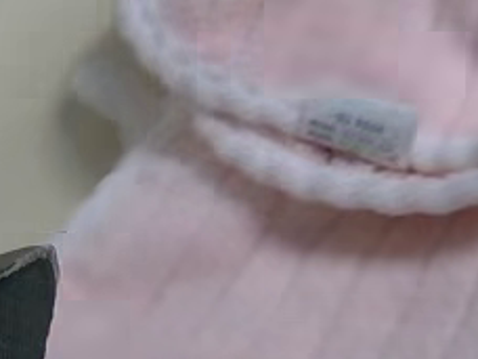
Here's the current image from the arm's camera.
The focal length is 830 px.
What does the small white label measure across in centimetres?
1.2
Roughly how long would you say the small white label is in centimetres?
2.3
